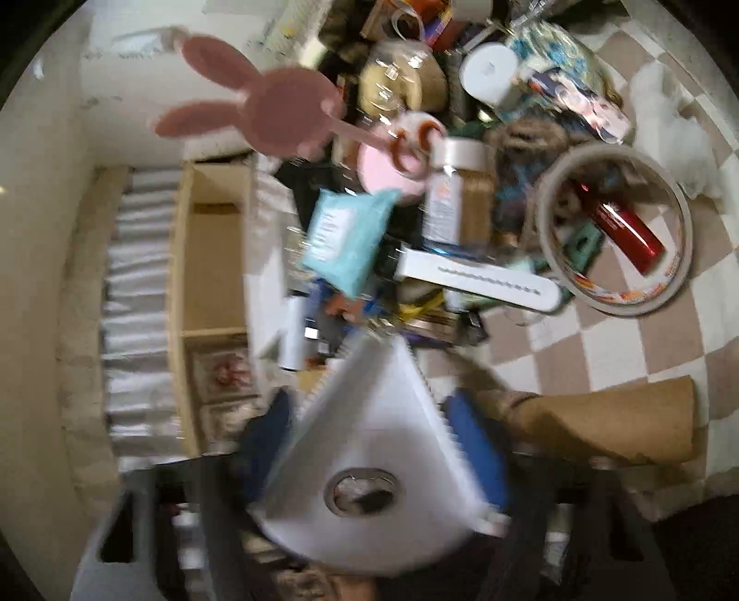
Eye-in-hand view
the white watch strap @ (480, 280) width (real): 0.022 meters
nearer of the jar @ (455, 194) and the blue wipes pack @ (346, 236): the jar
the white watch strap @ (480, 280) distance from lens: 0.185 meters
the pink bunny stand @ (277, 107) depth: 0.144 meters
